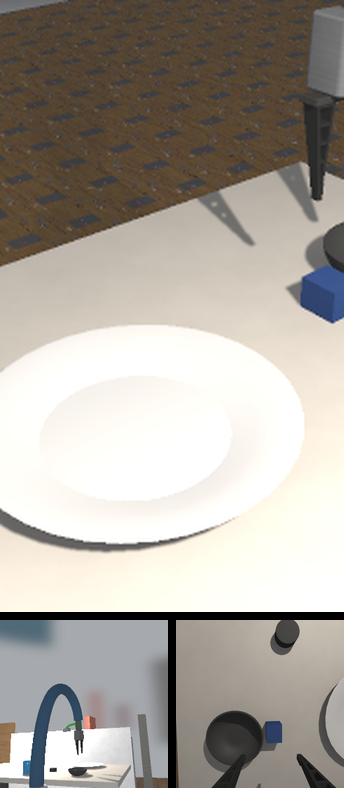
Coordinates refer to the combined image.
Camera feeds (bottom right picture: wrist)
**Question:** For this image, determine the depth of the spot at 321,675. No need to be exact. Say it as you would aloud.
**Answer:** Twenty-five centimetres

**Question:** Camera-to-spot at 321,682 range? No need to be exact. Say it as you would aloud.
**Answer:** Twenty-five centimetres

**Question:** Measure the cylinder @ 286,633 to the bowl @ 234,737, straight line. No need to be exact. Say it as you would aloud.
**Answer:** Twenty-five centimetres

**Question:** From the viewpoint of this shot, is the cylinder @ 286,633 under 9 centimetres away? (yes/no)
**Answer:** No

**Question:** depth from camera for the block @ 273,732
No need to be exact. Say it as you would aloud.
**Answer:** Twenty-three centimetres

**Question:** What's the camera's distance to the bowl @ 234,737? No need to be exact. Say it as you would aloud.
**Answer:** Twenty-six centimetres

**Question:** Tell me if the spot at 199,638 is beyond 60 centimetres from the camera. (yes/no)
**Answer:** No

